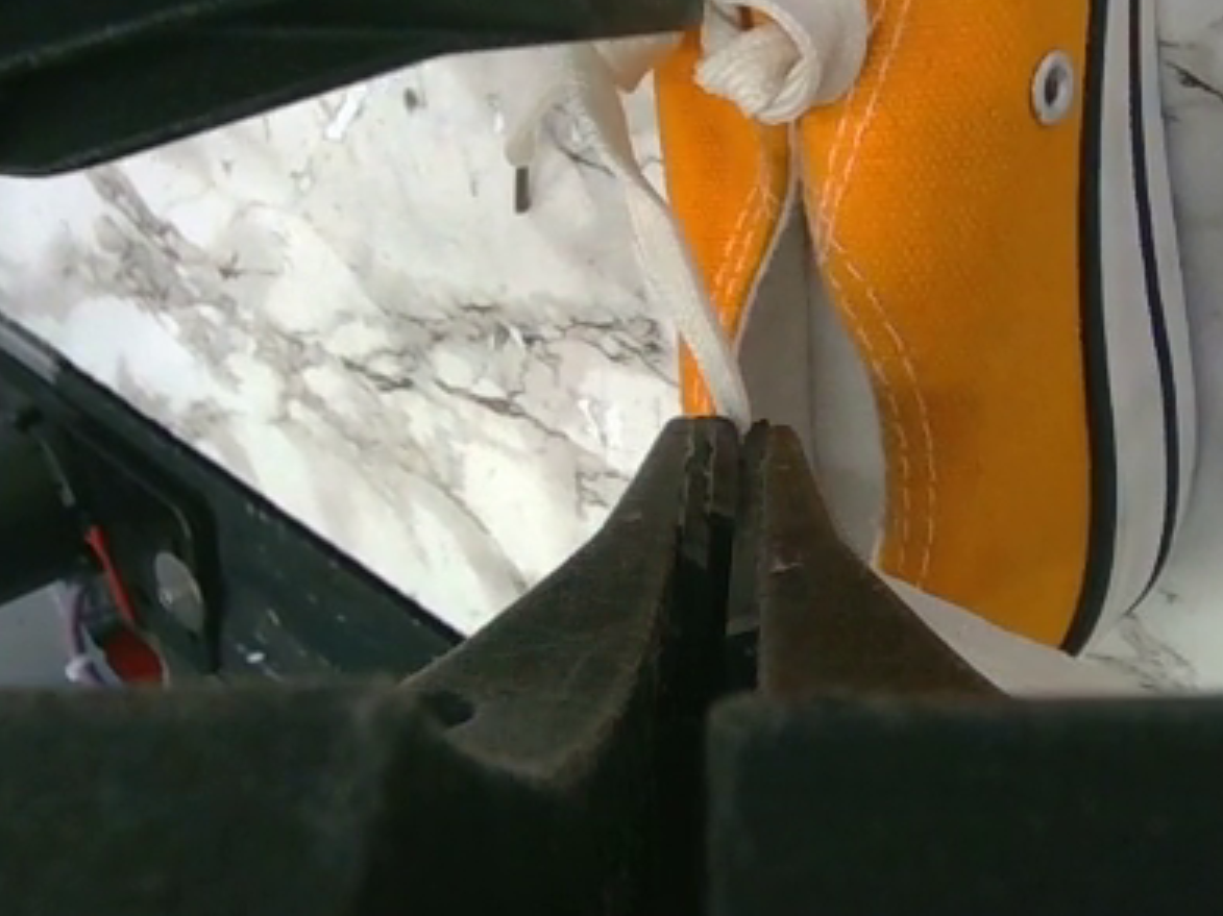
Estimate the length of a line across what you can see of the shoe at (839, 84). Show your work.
True span ≈ 6.5 cm
Endpoints: (658, 84), (1155, 84)
Span in pixels = 1155 - 658 = 497 px
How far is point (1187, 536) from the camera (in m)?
0.208
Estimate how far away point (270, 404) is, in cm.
39.3
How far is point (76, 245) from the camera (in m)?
0.451
